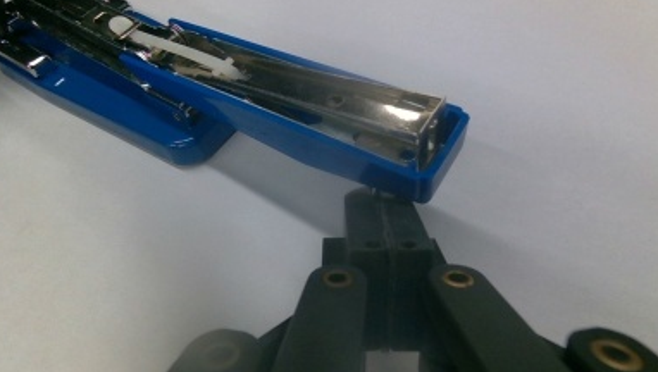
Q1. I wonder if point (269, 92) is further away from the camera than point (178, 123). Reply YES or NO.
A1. NO

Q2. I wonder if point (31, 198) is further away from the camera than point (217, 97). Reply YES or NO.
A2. YES

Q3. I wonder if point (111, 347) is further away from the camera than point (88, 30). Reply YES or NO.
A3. NO

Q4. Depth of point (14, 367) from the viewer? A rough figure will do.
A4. 108 millimetres

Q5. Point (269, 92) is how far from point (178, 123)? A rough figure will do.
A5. 47 millimetres

